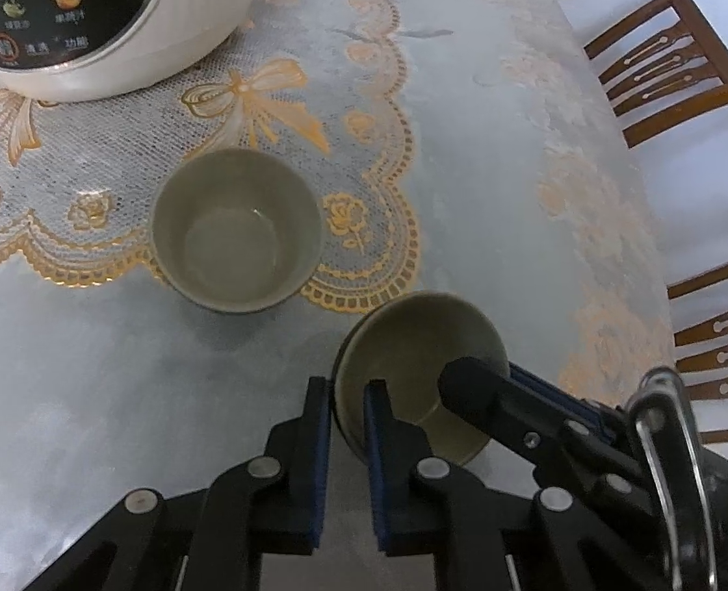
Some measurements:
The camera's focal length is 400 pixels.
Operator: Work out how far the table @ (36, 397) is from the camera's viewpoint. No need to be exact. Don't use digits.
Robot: One hundred nine millimetres
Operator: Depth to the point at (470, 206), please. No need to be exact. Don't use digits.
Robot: Two hundred six millimetres
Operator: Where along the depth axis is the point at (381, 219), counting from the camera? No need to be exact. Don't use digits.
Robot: One hundred eighty-three millimetres
